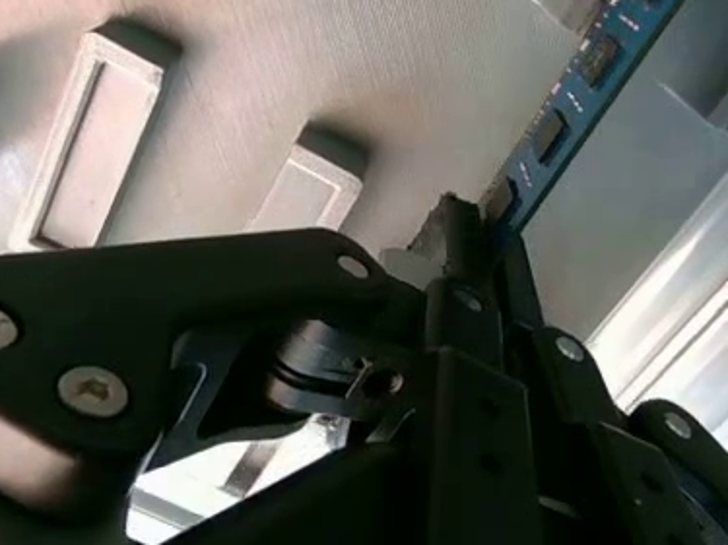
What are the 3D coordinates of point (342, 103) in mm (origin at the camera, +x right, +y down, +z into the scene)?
(-5, -38, 175)

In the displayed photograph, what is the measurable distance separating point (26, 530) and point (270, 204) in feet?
0.374

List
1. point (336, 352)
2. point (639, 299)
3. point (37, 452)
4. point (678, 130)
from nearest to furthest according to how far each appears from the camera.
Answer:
point (37, 452)
point (336, 352)
point (678, 130)
point (639, 299)

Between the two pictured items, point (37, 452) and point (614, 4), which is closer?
point (37, 452)

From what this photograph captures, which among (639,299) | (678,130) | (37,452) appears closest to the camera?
(37,452)

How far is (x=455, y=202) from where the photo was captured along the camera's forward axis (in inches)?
6.39

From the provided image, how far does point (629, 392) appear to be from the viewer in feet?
0.696

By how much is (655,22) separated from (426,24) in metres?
0.051

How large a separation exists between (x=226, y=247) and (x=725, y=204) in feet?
0.432

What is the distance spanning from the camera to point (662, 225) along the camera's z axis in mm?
183

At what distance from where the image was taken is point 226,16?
0.168 m

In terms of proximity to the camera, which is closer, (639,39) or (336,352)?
(336,352)

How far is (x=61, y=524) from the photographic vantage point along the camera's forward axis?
2.95 inches

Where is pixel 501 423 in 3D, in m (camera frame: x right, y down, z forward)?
(0.017, 0.019, 0.093)

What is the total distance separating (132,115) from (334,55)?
4.6 centimetres

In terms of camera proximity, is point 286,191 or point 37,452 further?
point 286,191

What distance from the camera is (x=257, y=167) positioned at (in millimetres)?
183

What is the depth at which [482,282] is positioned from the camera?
13.7 cm

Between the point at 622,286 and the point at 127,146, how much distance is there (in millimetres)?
123

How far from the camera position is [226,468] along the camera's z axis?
0.238m

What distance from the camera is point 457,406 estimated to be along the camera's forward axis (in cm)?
9.3

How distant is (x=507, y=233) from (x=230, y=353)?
7.1 cm

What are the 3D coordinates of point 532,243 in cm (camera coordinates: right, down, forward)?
(4.1, -0.7, 18.7)
